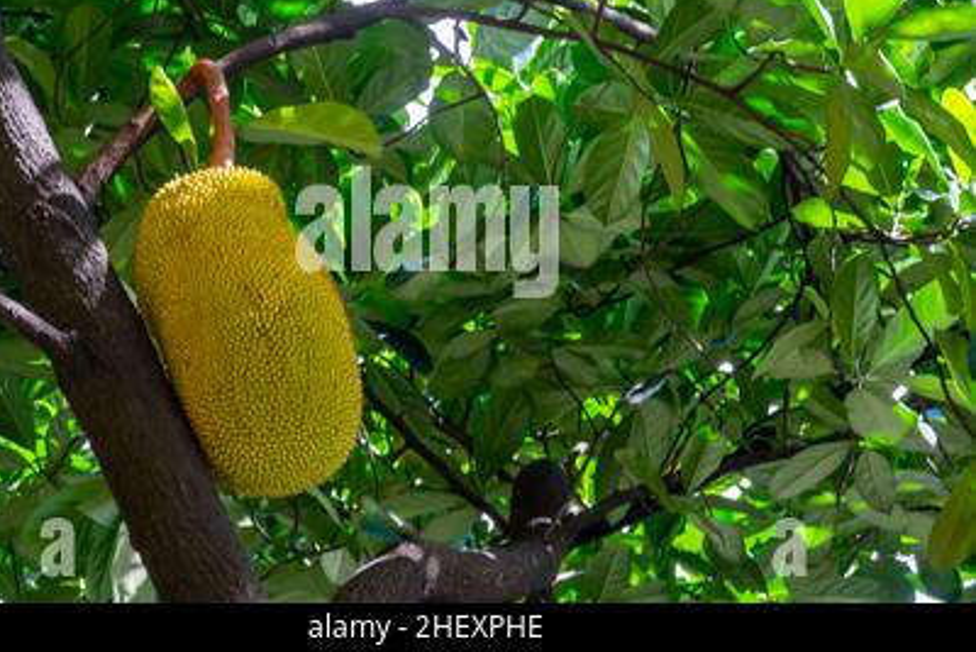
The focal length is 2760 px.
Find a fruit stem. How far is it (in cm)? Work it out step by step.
Position in the image: (218, 111)
Edge pixels: (206, 59), (230, 164)
Span in the image = sqrt((230 - 206)**2 + (164 - 59)**2) = 108 px
Actual span ~ 12.3 cm
Depth = focal length * actual span / span in the image = 2760 * 12.3 / 108 = 314.3 cm
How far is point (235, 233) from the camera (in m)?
2.990
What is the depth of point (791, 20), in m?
3.249
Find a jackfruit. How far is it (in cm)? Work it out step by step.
Position in the image: (247, 333)
Edge pixels: (189, 174), (306, 489)
Span in the image = sqrt((306 - 189)**2 + (489 - 174)**2) = 336 px
Actual span ~ 35.9 cm
Depth = focal length * actual span / span in the image = 2760 * 35.9 / 336 = 294.9 cm
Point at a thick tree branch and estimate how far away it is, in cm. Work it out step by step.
Position in the image: (303, 40)
Edge pixels: (79, 181), (611, 10)
Span in the image = sqrt((611 - 79)**2 + (181 - 10)**2) = 559 px
Actual span ~ 65.5 cm
Depth = focal length * actual span / span in the image = 2760 * 65.5 / 559 = 323.4 cm
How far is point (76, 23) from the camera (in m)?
3.629
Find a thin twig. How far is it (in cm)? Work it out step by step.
Position in the image: (433, 460)
Edge pixels: (364, 389), (503, 526)
Span in the image = sqrt((503 - 364)**2 + (526 - 389)**2) = 195 px
Actual span ~ 27.2 cm
Depth = focal length * actual span / span in the image = 2760 * 27.2 / 195 = 385.0 cm
